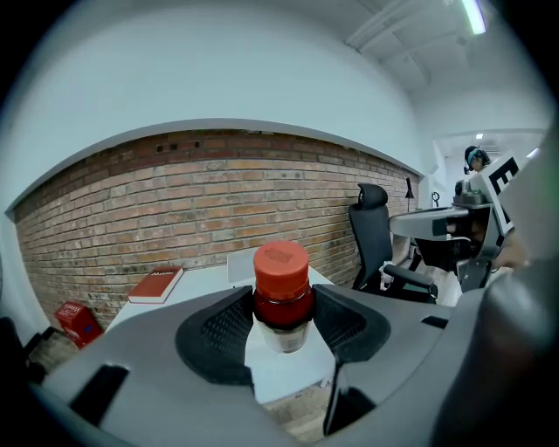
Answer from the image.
### Point (244,126) or point (314,171), farther from camera? Answer in a sentence.
Point (314,171) is the farther one.

### How far does point (325,206) lie from the point of view of this shot? Give it in mm. Answer in a sentence.
I'd estimate 825 mm.

### Point (217,172) is how far from the camera? Give it in mm. Answer in a sentence.
It's 564 mm away.

### From this vantage point, how far off is point (200,166)? Give it in mm. Tell me briefly.
Roughly 528 mm.

### Assess if point (268,231) is at a larger distance from the camera than point (355,190). (Y/N)
N.

